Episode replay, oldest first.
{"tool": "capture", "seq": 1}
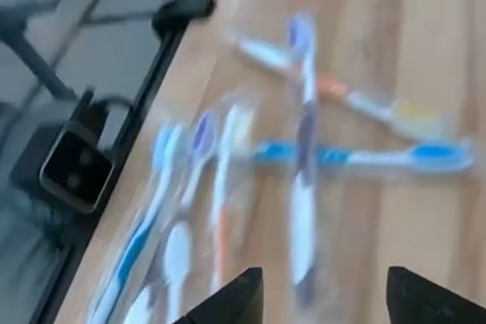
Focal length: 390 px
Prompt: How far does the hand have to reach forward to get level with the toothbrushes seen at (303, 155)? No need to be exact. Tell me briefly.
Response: Something like 137mm.

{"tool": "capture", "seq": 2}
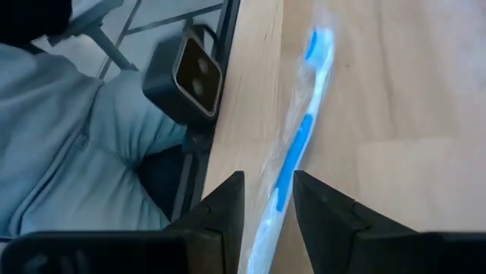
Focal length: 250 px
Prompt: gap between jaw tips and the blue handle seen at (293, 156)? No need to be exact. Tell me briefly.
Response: Estimated at 35mm.

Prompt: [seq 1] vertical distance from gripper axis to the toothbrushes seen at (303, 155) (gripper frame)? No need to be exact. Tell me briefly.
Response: Move 7mm up.

